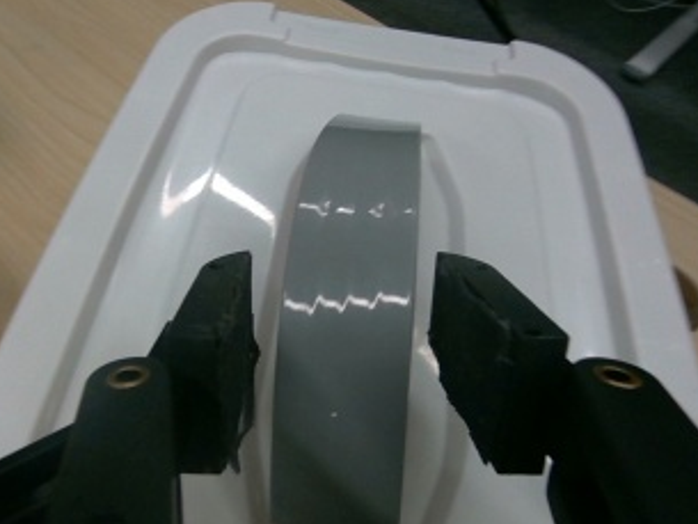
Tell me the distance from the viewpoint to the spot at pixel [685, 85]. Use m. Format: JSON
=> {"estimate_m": 1.496}
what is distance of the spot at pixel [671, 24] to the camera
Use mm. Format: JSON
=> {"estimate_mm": 1643}
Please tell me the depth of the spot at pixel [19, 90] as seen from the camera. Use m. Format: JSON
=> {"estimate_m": 0.323}
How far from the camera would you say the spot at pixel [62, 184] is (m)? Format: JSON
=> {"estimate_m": 0.290}
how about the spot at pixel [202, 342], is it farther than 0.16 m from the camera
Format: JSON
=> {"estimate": false}
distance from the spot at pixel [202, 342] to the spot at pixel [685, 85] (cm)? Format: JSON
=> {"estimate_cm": 179.8}
